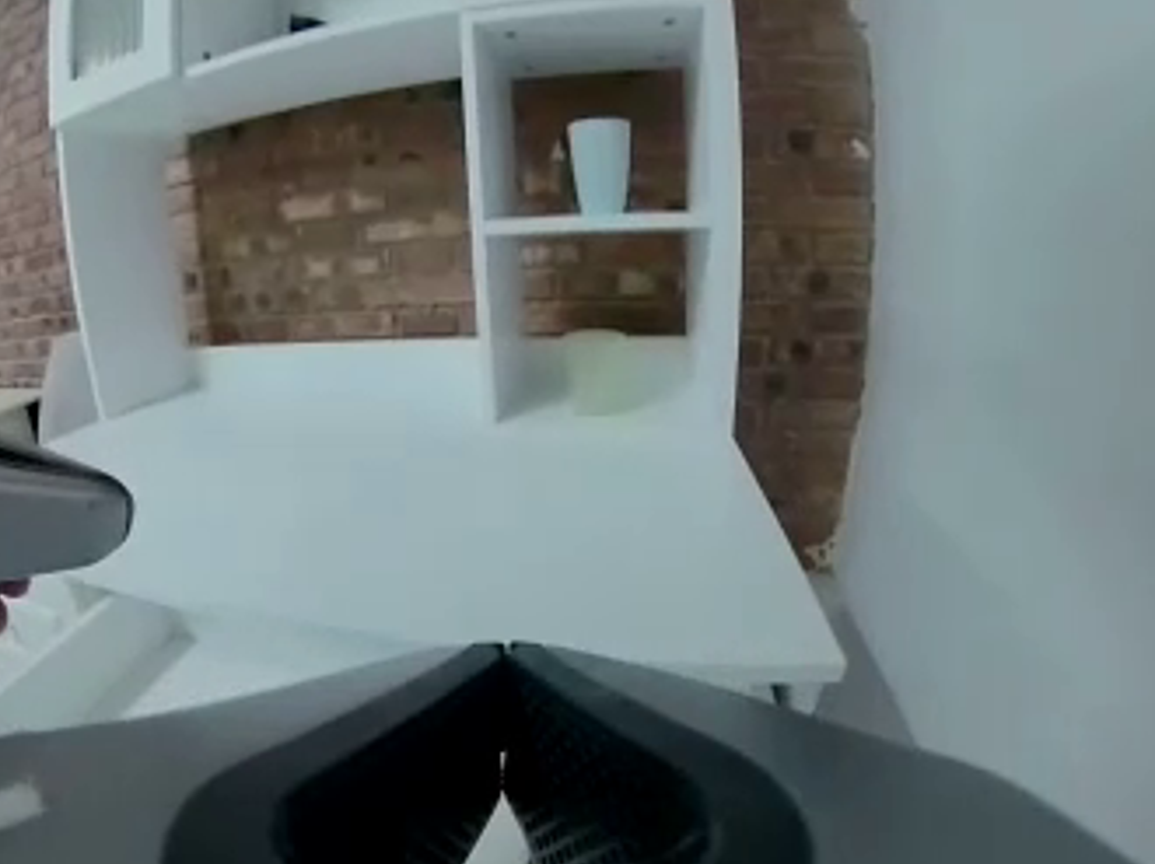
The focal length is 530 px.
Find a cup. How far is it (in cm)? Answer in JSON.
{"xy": [600, 169], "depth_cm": 63.0}
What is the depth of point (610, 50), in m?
0.625
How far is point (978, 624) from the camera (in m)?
0.523
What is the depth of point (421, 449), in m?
0.636
